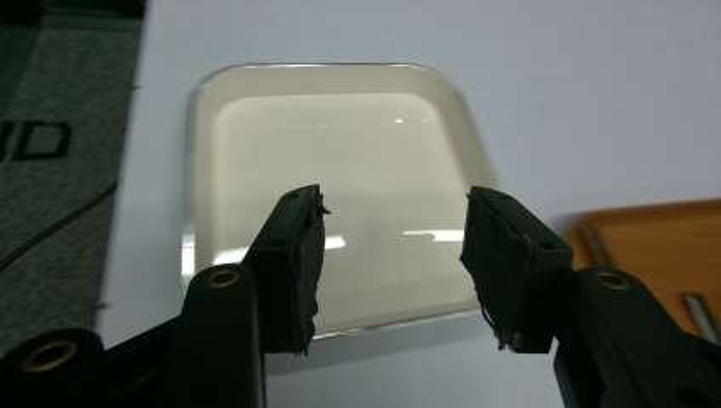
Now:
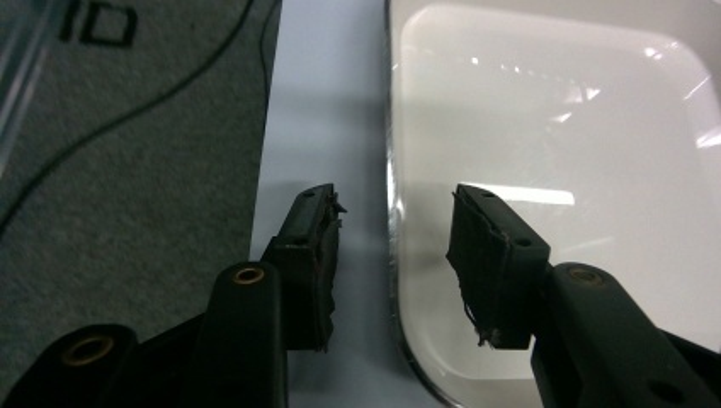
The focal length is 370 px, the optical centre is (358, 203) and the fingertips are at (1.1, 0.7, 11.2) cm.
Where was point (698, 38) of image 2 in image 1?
[431, 94]
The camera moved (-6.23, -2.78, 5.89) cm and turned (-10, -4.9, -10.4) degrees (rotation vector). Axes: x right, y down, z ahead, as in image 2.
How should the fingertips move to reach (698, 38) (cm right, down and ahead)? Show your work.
In image 1: (431, 94)
Lens distortion: small
Without the rotation = (431, 94) rotated by (10, 4.9, 10.4) degrees = (497, 36)
Parallax in x = 497 − 698 = -201 px
Pixels from centre = 497 − 358 = 139 px
Depth = (focal length × move right − pixels from centre × move ahead) / parallax = (370 × (-6.23) − 139 × 5.89) / (-201) = (-2305.1 − 818.71) / (-201) = -3123.81 / (-201) = 15.5 cm
Right of the camera = (x − centre x) × depth / focal length = (698 − 358) × 15.5 / 370 = 14.2 cm
Down from the camera = (y − centre y) × depth / focal length = (38 − 203) × 15.5 / 370 = -6.9 cm
From the fingertips = (right, down, depth) − fingertips = (14.2, -6.9, 15.5) − (1.1, 0.7, 11.2) = (13.1, -7.6, 4.3) cm
Would closing now pinch that exact spot? no
